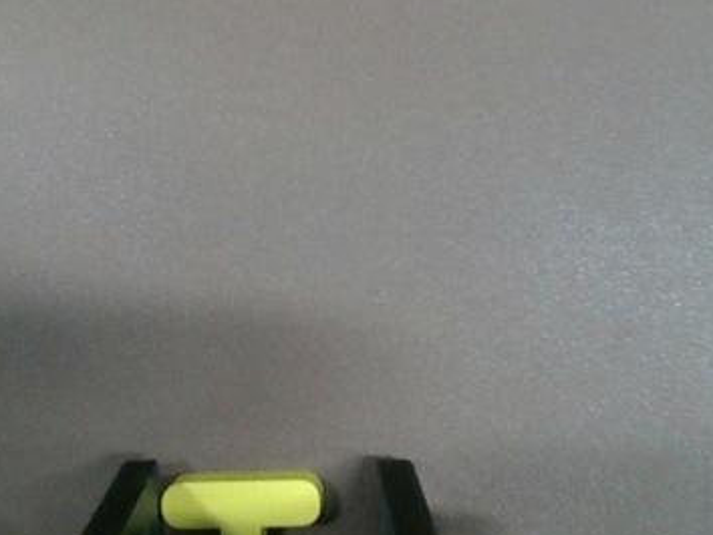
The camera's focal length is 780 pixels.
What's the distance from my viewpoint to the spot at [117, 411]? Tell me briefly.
0.166 metres, roughly.
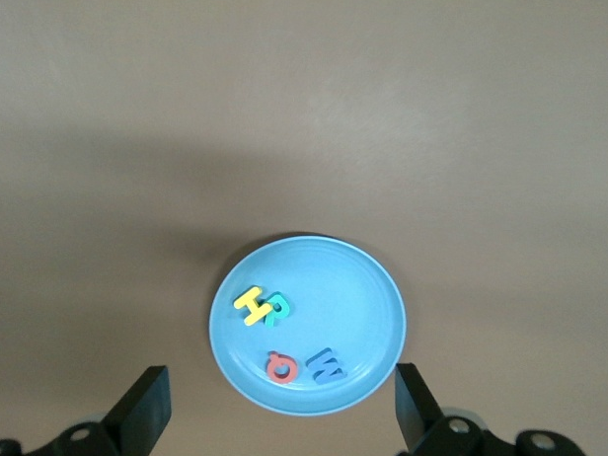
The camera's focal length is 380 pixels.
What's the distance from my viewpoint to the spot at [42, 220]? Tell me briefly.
0.378 metres, roughly.
